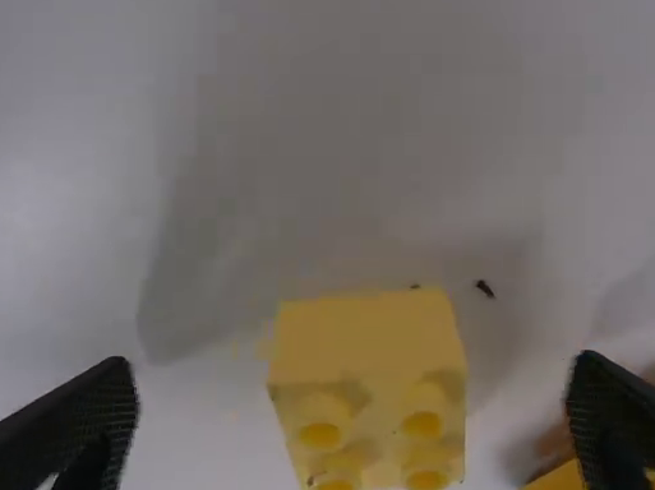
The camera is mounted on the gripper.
end-effector offset to the yellow block near <368, 356> - right: 0.002m; up: 0.018m; back: 0.012m
